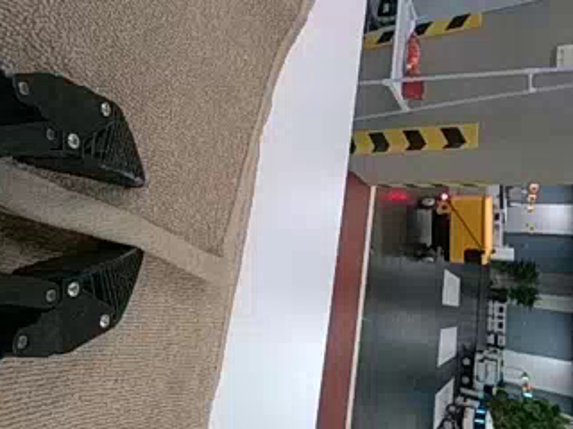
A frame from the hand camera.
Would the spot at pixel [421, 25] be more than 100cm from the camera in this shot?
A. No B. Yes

B

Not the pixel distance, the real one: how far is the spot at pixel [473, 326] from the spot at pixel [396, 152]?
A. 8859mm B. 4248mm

A

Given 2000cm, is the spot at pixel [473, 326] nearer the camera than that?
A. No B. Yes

B

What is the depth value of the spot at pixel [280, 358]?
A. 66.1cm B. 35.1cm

B

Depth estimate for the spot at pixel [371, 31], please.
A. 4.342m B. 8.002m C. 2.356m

C

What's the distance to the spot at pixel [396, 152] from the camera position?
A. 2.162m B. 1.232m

A

